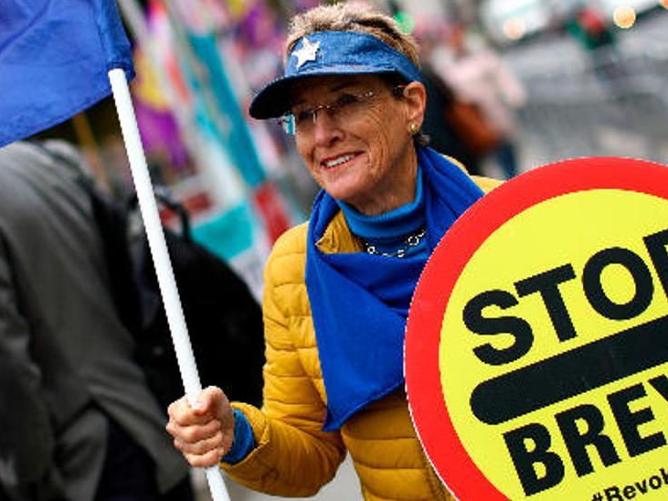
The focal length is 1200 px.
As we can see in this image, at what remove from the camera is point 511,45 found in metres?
42.5

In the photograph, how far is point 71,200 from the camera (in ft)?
12.9

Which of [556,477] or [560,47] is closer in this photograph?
[556,477]

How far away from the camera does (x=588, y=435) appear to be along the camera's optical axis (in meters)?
2.14

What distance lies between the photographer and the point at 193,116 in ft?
32.5

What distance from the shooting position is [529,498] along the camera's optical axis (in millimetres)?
2138

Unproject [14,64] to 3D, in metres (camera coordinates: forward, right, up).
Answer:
(2.74, -0.74, 0.43)

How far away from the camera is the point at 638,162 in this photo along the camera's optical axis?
7.23ft

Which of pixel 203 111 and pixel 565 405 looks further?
pixel 203 111

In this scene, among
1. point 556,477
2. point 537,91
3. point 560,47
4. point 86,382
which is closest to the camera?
point 556,477

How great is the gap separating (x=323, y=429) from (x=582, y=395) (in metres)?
0.58

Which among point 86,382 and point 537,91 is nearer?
point 86,382

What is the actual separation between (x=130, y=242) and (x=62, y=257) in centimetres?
25

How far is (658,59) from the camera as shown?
914cm

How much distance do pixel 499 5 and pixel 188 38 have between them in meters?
34.9

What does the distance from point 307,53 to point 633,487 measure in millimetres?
1019

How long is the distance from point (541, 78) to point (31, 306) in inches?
538

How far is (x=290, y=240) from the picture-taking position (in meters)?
2.59

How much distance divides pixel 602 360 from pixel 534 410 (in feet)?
0.49

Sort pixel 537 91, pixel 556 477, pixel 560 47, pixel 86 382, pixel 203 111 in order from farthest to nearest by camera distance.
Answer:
pixel 560 47
pixel 537 91
pixel 203 111
pixel 86 382
pixel 556 477

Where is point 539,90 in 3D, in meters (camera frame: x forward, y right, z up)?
(16.26, 2.76, 2.16)

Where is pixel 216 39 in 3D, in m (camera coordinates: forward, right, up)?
(8.81, -0.87, 1.56)

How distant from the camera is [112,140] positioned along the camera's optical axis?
42.2 feet
